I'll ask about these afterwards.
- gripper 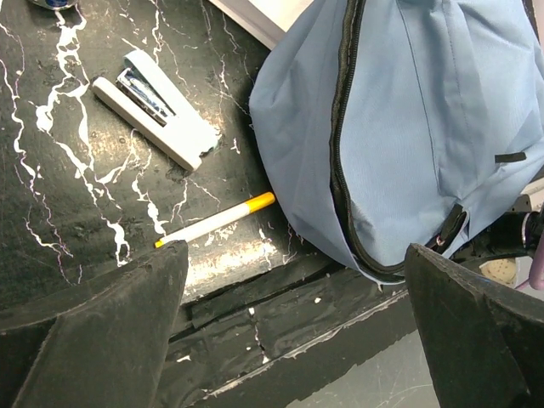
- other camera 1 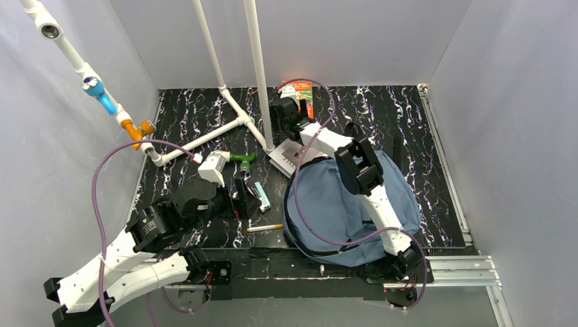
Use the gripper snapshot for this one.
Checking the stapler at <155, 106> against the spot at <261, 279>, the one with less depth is the stapler at <155, 106>.
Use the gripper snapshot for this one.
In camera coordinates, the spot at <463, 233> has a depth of 45.5 centimeters.
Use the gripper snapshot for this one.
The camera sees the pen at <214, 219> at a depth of 35.6 centimeters.
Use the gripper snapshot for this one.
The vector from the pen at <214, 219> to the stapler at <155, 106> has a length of 11.3 centimeters.
